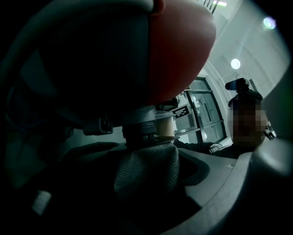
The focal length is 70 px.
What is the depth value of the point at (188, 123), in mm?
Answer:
About 2228 mm.
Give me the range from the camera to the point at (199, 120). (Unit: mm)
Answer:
About 2192 mm.
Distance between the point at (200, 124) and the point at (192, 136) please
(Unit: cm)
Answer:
About 57.3 cm.
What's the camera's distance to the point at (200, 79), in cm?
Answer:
About 307.4 cm.
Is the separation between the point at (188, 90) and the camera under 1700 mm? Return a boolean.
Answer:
False
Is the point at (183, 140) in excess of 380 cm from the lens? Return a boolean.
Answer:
False
